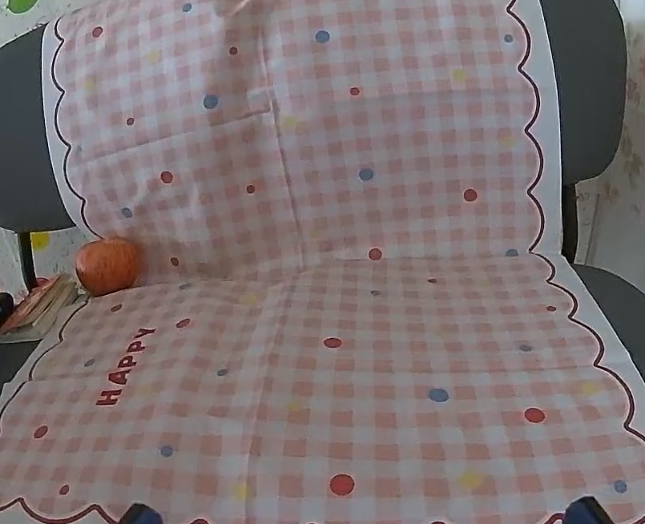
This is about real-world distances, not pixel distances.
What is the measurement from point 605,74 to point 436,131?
8.14 inches

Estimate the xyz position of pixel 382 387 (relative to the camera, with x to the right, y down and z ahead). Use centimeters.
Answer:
(4.4, 9.2, 35.5)

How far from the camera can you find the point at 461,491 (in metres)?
0.268

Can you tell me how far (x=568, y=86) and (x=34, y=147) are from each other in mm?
620

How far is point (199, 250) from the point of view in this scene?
57.1 centimetres

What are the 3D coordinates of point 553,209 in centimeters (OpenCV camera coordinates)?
(25.7, -6.9, 51.7)

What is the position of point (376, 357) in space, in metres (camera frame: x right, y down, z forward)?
(0.043, 0.076, 0.387)

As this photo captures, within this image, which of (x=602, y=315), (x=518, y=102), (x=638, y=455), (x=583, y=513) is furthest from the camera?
(x=518, y=102)

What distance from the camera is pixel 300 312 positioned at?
448 millimetres

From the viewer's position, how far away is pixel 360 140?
51.6 centimetres

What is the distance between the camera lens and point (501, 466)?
0.280m

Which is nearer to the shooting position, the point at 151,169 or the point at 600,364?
the point at 600,364

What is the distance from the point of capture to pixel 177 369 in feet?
1.258

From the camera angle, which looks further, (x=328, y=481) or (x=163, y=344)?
(x=163, y=344)

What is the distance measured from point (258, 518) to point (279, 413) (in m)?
0.081

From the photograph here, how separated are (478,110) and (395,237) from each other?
6.81 inches

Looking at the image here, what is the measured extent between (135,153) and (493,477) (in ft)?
1.582

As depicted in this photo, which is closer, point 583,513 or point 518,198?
point 583,513

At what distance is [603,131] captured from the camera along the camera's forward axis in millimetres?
474

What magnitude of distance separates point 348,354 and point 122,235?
35.2 centimetres

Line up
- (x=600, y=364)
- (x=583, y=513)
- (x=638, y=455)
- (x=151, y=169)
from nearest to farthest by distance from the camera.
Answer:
(x=583, y=513)
(x=638, y=455)
(x=600, y=364)
(x=151, y=169)

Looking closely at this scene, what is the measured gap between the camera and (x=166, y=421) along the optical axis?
0.332 m

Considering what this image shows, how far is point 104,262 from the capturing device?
0.549 m
